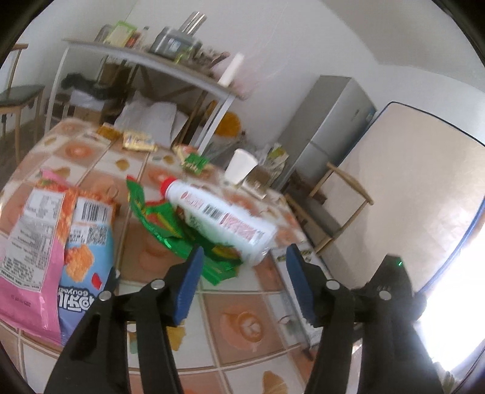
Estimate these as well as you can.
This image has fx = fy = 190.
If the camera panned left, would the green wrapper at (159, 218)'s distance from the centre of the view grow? no
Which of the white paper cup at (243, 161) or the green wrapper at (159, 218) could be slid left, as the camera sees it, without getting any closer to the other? the green wrapper
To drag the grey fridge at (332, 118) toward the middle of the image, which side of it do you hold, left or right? left
